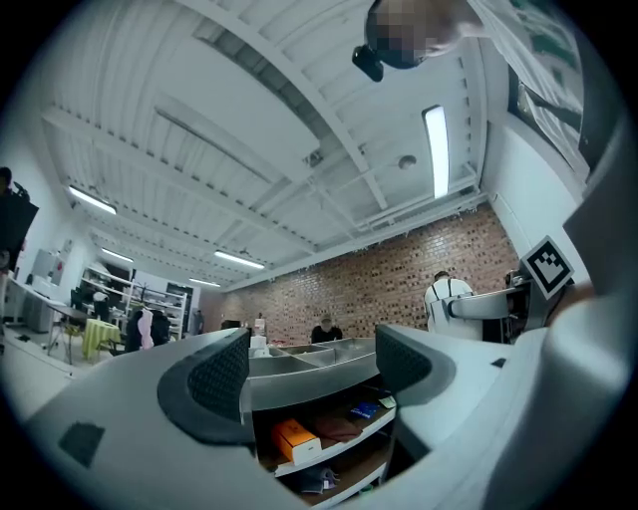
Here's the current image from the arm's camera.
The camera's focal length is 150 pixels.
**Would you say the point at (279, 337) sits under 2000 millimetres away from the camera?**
no

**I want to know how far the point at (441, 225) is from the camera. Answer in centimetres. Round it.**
205

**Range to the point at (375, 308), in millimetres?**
2308

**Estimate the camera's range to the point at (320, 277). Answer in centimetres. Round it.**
326

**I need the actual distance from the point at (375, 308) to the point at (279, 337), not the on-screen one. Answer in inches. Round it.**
97

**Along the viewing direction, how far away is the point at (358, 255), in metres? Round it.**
2.87

